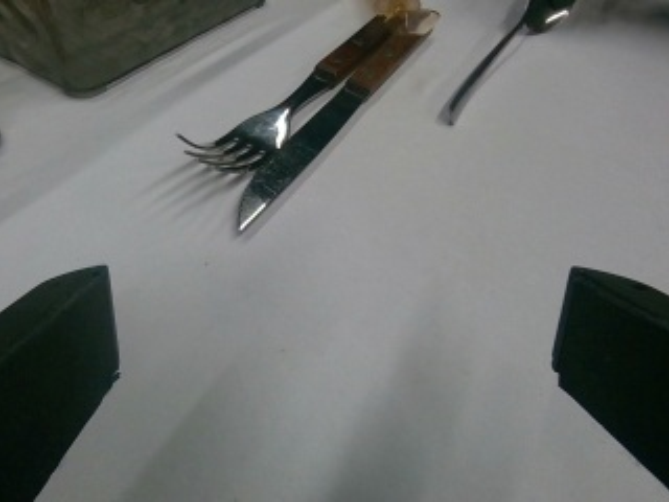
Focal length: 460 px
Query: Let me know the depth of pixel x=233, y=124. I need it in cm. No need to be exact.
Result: 20
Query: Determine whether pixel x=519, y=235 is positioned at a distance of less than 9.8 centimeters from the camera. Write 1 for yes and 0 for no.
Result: 0
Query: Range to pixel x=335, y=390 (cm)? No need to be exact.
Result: 13
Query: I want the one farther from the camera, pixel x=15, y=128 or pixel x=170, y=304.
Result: pixel x=15, y=128
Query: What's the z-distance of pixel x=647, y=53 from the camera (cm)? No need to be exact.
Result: 34
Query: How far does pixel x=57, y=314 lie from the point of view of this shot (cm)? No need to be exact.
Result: 6
